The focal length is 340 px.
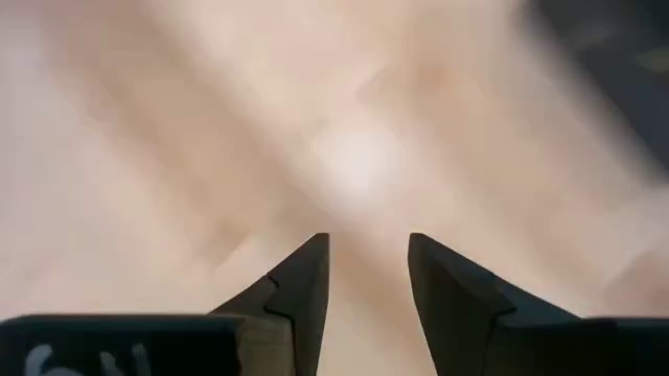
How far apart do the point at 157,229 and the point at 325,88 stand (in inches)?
5.99

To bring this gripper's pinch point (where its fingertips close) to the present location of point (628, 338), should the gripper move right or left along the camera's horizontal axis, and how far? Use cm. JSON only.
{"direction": "right", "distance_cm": 1.9}

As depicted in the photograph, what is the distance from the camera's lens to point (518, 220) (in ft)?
0.75

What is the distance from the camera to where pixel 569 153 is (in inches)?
9.22

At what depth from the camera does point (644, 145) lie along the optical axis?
0.746 feet

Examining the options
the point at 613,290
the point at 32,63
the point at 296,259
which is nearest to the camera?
the point at 296,259

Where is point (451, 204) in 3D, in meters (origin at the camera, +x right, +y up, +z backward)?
(0.076, -0.010, -0.230)

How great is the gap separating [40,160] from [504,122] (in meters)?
0.33

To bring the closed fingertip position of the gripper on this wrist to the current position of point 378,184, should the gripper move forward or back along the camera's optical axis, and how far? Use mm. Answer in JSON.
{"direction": "forward", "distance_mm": 124}

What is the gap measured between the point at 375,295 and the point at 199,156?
0.15 meters

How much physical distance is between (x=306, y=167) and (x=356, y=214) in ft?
0.15

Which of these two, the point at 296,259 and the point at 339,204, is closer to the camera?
the point at 296,259

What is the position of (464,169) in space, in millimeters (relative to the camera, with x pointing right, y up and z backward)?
(86, 13, -234)

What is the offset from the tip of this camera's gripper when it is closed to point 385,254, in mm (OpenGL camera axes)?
(20, -25, -116)

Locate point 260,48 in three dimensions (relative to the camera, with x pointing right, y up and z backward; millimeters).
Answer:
(-58, 104, -249)

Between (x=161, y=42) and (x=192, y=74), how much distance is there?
0.04 metres

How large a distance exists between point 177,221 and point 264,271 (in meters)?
0.07

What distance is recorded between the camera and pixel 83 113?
0.796 ft

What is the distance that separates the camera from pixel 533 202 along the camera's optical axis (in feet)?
0.75

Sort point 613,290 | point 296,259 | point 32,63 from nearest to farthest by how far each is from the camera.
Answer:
1. point 296,259
2. point 613,290
3. point 32,63

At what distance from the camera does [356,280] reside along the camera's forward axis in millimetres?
223

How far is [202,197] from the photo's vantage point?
23.3cm

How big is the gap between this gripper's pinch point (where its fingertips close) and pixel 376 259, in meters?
0.12

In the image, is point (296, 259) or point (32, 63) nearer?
point (296, 259)

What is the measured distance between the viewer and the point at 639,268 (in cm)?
22.2

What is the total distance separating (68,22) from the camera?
25.4 cm
